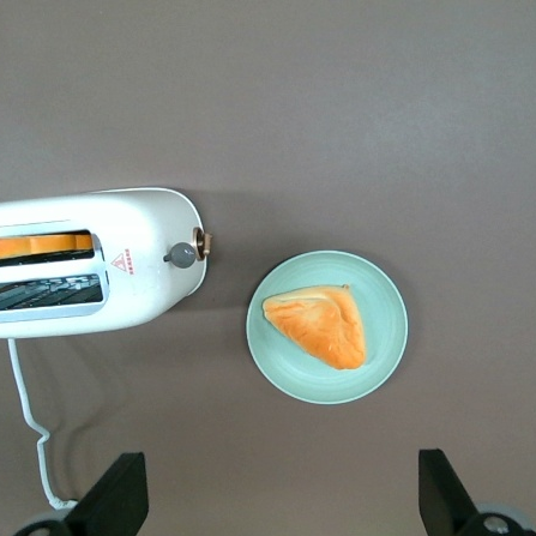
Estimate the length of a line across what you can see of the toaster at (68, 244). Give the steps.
True size ≈ 12.7 cm
Edges: (63, 196), (79, 332)
Size in pixels = √((79 - 63)² + (332 - 196)²) = 137 px
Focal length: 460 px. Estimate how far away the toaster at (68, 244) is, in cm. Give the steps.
Depth = focal length · true size / size in pixels = 460 · 12.7 / 137 = 42.6 cm
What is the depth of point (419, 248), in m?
0.570
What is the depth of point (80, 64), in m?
0.533
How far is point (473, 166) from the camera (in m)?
0.547
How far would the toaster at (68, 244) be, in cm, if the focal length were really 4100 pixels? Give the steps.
Depth = focal length · true size / size in pixels = 4100 · 12.7 / 137 = 380.1 cm
